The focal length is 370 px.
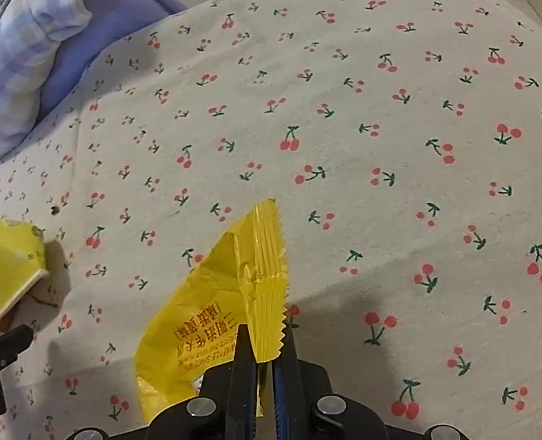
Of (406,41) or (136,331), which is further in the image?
(406,41)

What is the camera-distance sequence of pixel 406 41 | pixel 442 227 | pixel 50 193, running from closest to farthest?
pixel 442 227 < pixel 406 41 < pixel 50 193

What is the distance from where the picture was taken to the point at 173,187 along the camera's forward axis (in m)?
0.238

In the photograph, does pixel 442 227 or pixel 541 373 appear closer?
pixel 541 373

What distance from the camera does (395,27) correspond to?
0.234 m

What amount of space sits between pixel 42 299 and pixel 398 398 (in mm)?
257

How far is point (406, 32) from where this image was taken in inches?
8.95

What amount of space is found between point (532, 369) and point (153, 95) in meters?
0.327

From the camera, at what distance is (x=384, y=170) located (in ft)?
0.614

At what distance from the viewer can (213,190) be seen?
0.734 feet

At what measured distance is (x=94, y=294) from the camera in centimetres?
22.1

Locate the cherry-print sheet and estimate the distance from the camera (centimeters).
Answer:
[441, 122], 18.7 centimeters

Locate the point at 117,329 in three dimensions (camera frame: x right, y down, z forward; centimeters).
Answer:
(-9.4, 6.6, 20.3)

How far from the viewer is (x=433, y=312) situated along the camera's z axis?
147 millimetres

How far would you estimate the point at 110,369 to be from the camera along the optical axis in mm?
192

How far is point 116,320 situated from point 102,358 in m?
0.026

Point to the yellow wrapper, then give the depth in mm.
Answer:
[227,300], 130 mm

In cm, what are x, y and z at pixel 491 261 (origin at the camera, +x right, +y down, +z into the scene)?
(10.1, 1.8, 14.6)
